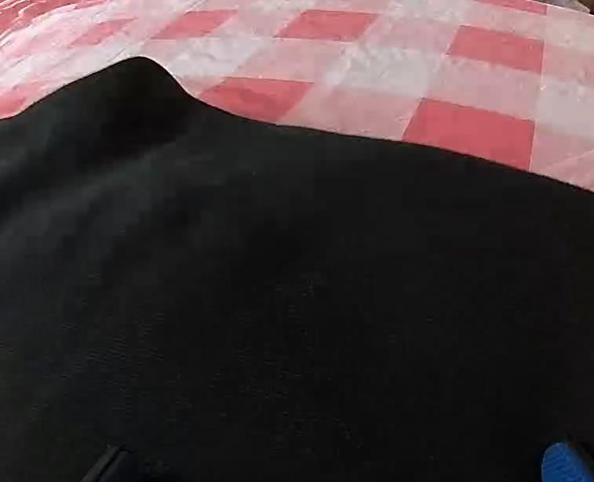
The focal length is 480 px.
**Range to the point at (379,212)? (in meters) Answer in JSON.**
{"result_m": 0.150}

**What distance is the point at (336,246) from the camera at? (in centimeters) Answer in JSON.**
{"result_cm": 14.2}

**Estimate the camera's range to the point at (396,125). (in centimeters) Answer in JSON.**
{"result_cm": 21.7}

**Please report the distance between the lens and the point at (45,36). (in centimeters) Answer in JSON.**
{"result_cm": 45.6}

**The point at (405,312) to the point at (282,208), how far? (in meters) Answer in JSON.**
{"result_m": 0.055}

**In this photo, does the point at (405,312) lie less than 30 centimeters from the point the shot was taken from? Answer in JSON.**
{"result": true}

